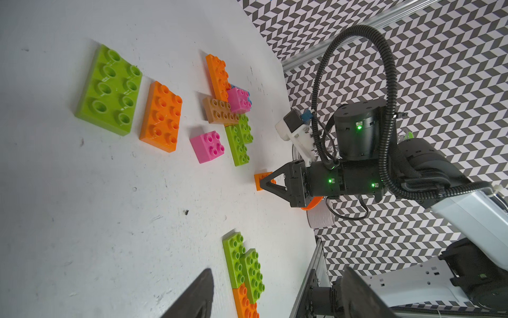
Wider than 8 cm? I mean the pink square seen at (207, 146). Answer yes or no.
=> No.
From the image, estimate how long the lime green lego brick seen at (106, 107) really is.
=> 6.4 cm or so.
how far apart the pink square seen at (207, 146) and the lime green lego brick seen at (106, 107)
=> I get 10.2 cm.
